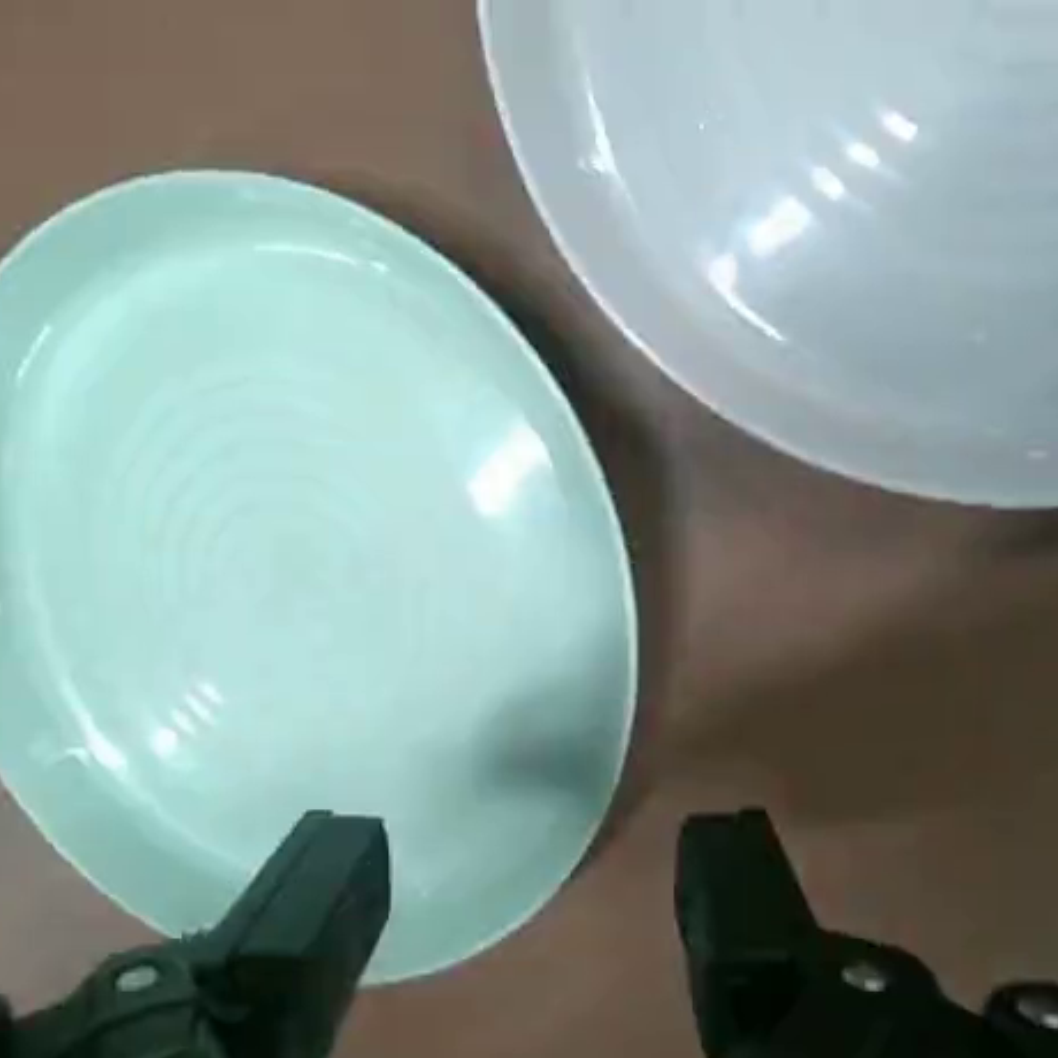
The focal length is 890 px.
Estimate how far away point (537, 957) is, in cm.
21.6
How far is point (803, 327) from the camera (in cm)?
16.6
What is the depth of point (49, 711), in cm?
23.8
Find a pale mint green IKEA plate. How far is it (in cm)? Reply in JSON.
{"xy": [272, 553], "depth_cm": 21.3}
